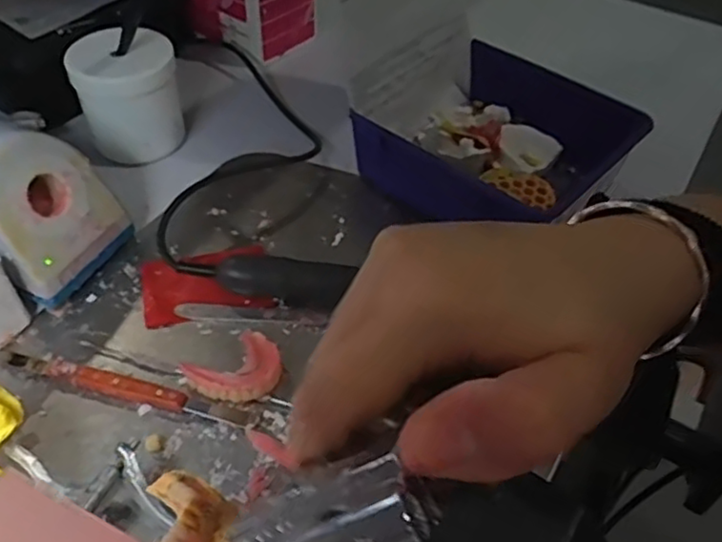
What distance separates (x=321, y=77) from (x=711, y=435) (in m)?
0.45

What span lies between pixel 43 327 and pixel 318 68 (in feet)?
1.08

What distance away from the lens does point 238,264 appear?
43.6cm

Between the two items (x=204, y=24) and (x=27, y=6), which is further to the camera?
(x=204, y=24)

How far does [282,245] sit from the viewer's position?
1.558 ft

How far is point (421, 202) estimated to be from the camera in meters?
0.50

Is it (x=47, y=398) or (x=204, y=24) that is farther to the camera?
(x=204, y=24)

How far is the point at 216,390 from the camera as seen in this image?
0.39m

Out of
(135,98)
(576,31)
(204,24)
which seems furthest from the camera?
(576,31)

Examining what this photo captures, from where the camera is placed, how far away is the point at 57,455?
14.50 inches

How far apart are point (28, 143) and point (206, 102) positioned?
0.756 ft

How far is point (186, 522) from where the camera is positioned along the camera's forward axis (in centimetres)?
24.7

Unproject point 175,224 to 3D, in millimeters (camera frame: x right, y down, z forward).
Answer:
(-136, -34, 486)

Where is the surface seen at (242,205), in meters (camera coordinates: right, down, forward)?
(-0.090, -0.050, 0.504)

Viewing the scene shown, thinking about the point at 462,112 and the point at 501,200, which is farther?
the point at 462,112

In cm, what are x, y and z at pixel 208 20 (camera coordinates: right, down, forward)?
(-14.8, -24.2, 64.1)

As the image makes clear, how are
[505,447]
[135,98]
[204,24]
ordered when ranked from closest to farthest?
[505,447] < [135,98] < [204,24]

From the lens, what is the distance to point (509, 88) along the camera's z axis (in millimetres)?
546

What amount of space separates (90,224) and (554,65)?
2.082 ft

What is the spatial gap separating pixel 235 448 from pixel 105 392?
3.36 inches

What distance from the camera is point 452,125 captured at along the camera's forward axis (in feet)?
1.76

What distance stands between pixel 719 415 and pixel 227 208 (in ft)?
1.36

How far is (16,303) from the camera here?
1.344 ft
